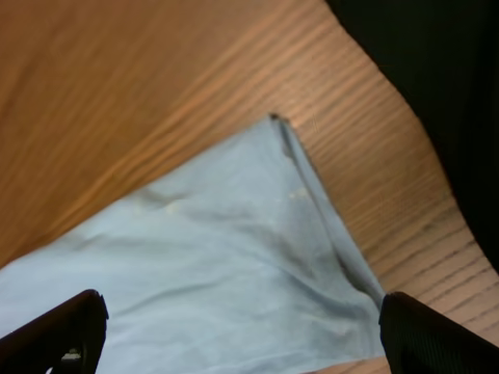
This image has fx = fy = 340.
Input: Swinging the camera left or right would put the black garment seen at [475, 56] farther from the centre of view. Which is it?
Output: Left.
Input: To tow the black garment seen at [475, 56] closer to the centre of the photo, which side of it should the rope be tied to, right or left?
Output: Left.
